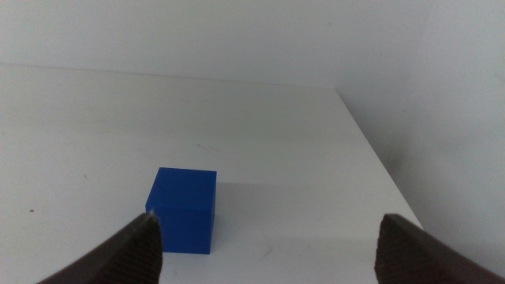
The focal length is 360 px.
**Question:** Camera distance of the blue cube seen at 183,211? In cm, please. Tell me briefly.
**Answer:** The camera sees the blue cube seen at 183,211 at a depth of 26.9 cm.

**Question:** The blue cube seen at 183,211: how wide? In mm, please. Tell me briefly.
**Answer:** For the blue cube seen at 183,211, the width is 52 mm.

